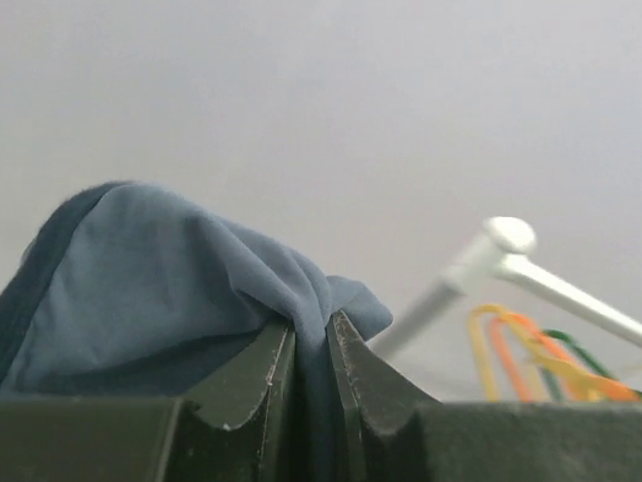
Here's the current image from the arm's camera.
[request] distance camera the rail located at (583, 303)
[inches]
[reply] Close to 16.0 in.
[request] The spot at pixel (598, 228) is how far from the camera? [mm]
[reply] Depth: 652 mm.
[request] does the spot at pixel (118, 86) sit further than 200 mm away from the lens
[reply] yes
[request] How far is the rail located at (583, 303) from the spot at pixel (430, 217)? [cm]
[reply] Best guess: 23.6 cm.
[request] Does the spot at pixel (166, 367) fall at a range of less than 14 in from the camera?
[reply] yes
